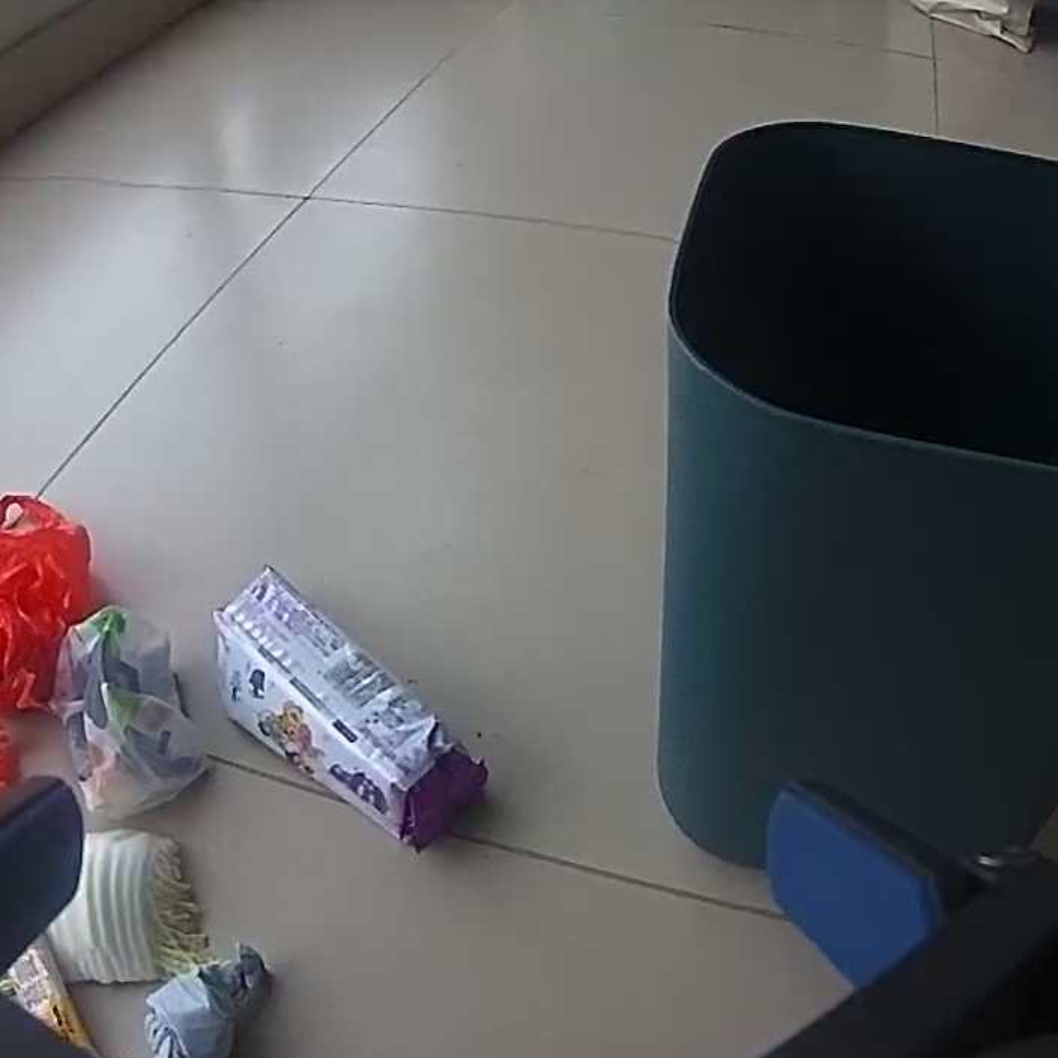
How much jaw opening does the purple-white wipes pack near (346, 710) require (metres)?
0.068 metres.

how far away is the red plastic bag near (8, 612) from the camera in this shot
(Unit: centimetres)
62.0 centimetres.

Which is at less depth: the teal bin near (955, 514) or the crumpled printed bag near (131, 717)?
The teal bin.

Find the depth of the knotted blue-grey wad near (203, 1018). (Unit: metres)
0.457 metres.

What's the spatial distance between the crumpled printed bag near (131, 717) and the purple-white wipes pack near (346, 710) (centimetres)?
11.7 centimetres.

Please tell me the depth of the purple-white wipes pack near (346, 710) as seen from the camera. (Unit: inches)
22.1 inches.

